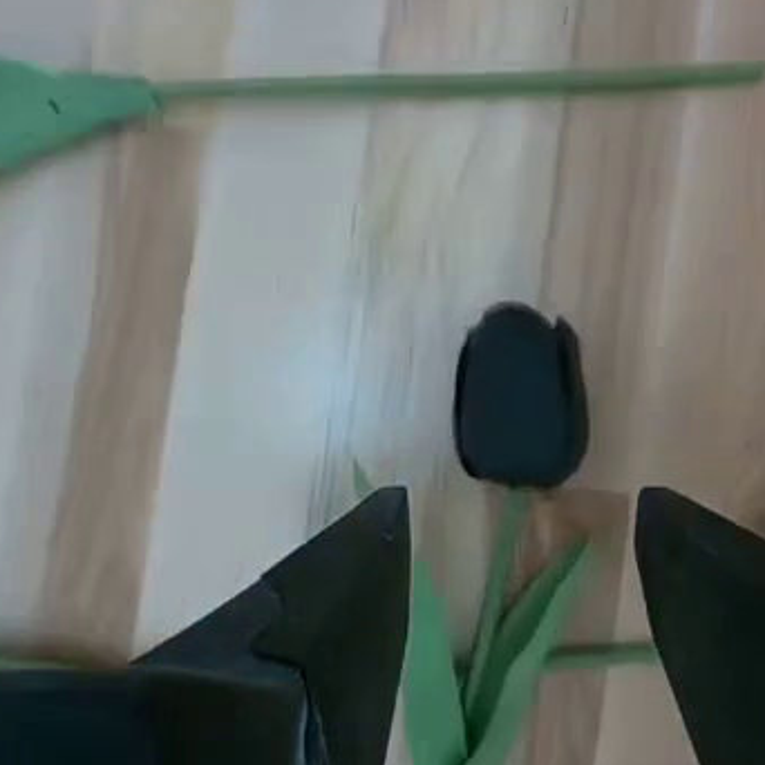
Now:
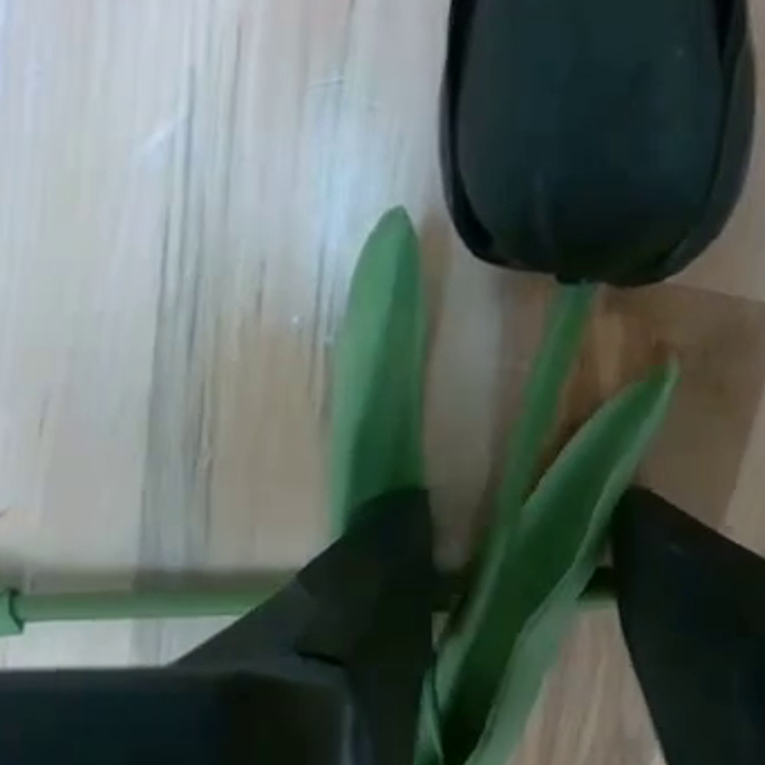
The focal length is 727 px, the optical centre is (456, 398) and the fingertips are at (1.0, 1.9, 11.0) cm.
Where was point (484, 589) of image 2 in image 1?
[479, 664]
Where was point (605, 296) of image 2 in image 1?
[538, 499]
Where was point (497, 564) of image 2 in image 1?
[487, 646]
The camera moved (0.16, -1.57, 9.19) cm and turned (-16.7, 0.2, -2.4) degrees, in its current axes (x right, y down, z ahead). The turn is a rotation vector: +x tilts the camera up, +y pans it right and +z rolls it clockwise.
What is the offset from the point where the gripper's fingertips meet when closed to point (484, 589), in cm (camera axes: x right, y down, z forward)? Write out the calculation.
Same point in image 1: (479, 664)
Lens distortion: small
Without the rotation = (479, 664) rotated by (16.7, -0.2, 2.4) degrees = (469, 442)
Disparity in y = 442 - 589 = -147 px
Pixels from centre = 442 - 398 = 44 px
Depth = (focal length * move down - pixels from centre * move ahead) / disparity = (727 * (-1.57) - 44 * 9.19) / (-147) = (-1141.39 - 404.36) / (-147) = -1545.75 / (-147) = 10.5 cm
Right of the camera = (x - centre x) * depth / focal length = (484 - 456) * 10.5 / 727 = 0.4 cm
Down from the camera = (y - centre y) * depth / focal length = (589 - 398) * 10.5 / 727 = 2.8 cm
From the fingertips = (right, down, depth) - fingertips = (0.4, 2.8, 10.5) - (1.0, 1.9, 11.0) = (-0.6, 0.9, -0.5) cm
Between the fingers? yes
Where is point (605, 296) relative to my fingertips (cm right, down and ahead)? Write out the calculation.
Same point in image 1: (538, 499)
Lens distortion: small
Without the rotation = (538, 499) rotated by (16.7, -0.2, 2.4) degrees = (536, 289)
Disparity in x = 536 - 605 = -69 px
Pixels from centre = 536 - 456 = 80 px
Depth = (focal length * move right - pixels from centre * move ahead) / disparity = (727 * 0.16 - 80 * 9.19) / (-69) = (116.32 - 735.2) / (-69) = -618.88 / (-69) = 9.0 cm
Right of the camera = (x - centre x) * depth / focal length = (605 - 456) * 9.0 / 727 = 1.8 cm
Down from the camera = (y - centre y) * depth / focal length = (296 - 398) * 9.0 / 727 = -1.3 cm
From the fingertips = (right, down, depth) - fingertips = (1.8, -1.3, 9.0) - (1.0, 1.9, 11.0) = (0.8, -3.2, -2.0) cm
Between the fingers? no
